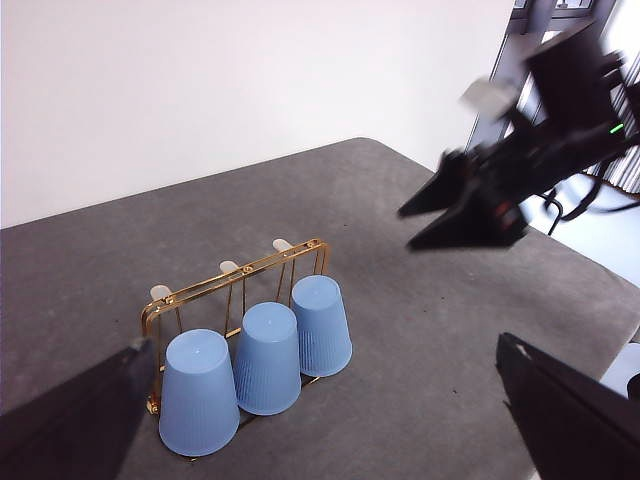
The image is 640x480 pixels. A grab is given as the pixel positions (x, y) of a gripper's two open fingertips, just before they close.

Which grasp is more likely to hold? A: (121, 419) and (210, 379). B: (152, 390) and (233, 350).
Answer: B

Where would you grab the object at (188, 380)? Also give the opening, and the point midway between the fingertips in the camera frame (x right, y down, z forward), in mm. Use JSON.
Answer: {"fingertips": [[153, 384], [241, 375]], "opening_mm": 82, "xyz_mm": [-125, 136, 443]}

